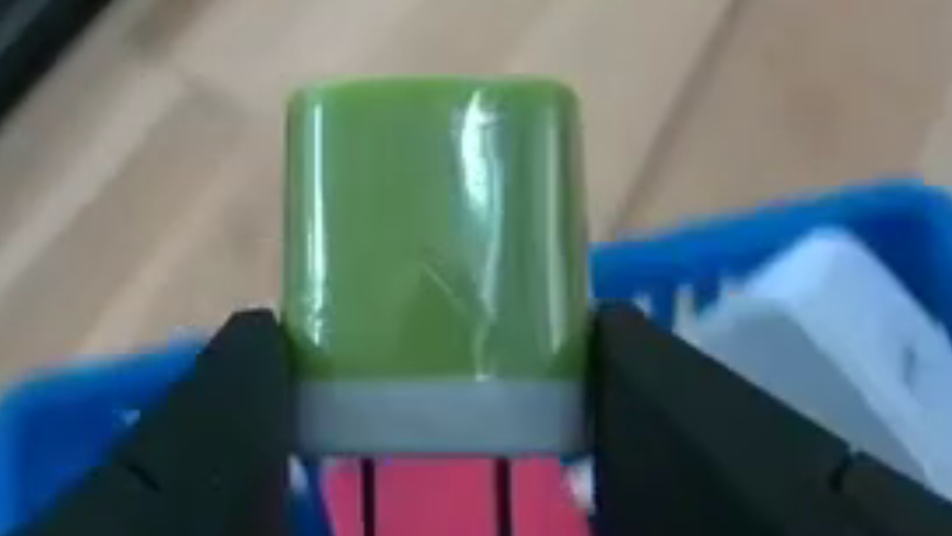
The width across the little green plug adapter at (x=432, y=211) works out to 2.6 centimeters.
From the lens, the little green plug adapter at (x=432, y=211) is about 9.5 centimeters away.
